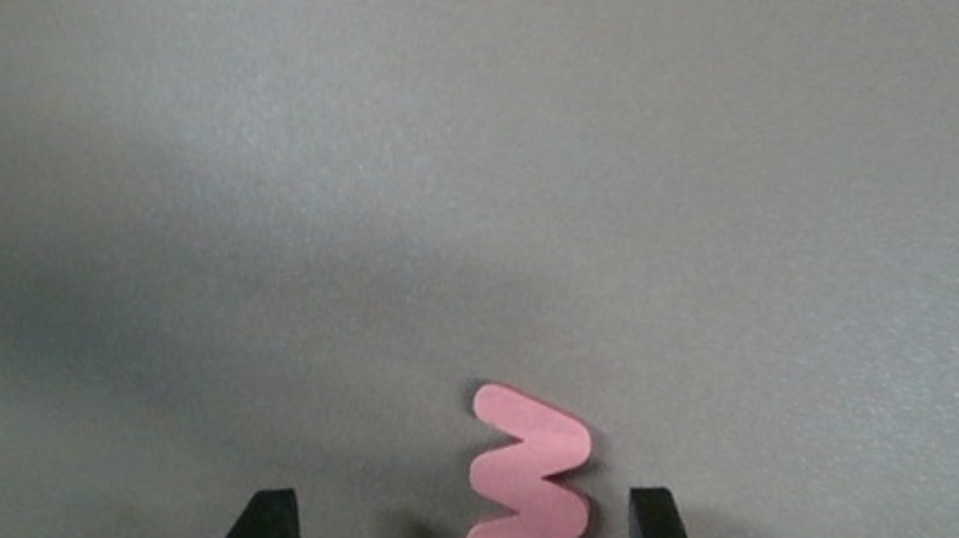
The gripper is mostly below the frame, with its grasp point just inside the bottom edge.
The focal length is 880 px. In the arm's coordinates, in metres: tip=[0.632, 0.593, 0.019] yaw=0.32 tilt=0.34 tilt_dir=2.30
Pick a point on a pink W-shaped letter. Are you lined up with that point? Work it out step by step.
Pink W-shaped letter: at (553, 516)
Where the gripper would land: (481, 508)
Gap right in the picture ≈ 0.015 m
Gap up in the picture ≈ -0.002 m
Picture right, in the arm's axes = (cos(yaw), sin(yaw)) = (cos(0.32), sin(0.32)) = (0.949, 0.315)
Picture up, in the arm's axes = (-sin(yaw), cos(yaw)) = (-0.315, 0.949)
Move = gap right * picture right + gap up * picture up = 0.015 * (0.949, 0.315) + (-0.002) * (-0.315, 0.949) = (0.015, 0.003) m
Target = tip + move = (0.632, 0.593) + (0.015, 0.003) = (0.647, 0.596) m
Length of the move = sqrt(0.015^2 + 0.003^2) = 0.015 m
Lined up (within 0.02 m)? 0.015 < 0.02, so yes
